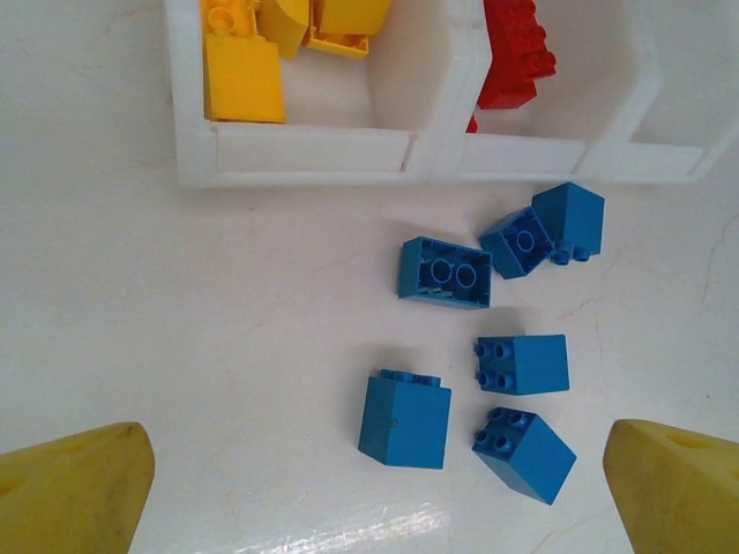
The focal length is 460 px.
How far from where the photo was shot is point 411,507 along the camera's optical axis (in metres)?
0.241

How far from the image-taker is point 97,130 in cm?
20.2

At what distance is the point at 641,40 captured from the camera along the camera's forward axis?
24.6cm

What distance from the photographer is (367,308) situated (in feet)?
0.806

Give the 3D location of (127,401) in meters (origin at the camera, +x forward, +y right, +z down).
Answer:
(0.193, -0.104, 0.054)

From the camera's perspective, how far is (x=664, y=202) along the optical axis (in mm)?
366

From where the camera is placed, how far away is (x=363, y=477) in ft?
0.761

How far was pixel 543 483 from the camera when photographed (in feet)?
0.789

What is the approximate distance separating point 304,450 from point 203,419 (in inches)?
1.99

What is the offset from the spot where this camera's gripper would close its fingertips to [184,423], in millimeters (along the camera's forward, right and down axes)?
(108, -84, 31)

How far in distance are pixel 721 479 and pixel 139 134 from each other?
23.4 cm

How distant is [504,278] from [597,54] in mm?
141

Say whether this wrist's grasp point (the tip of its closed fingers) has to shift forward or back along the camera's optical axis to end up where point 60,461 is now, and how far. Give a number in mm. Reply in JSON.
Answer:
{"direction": "back", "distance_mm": 20}

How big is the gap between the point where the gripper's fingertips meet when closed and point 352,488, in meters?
0.154

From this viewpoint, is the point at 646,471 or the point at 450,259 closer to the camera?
the point at 646,471

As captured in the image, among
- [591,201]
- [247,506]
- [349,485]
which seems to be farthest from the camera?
[591,201]

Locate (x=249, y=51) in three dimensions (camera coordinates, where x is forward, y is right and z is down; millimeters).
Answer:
(201, -53, -100)

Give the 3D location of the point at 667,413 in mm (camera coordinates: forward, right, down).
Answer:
(335, 222, 102)

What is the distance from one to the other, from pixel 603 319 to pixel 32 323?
0.332 meters

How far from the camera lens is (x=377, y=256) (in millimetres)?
252

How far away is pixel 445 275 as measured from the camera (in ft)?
0.807

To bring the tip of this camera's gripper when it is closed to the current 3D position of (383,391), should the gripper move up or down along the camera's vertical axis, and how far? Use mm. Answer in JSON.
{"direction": "down", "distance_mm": 21}

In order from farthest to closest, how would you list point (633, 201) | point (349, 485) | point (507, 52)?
point (633, 201) → point (507, 52) → point (349, 485)

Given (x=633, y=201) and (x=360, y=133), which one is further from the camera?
(x=633, y=201)

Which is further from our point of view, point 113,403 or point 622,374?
point 622,374

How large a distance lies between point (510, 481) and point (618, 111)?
0.219 m
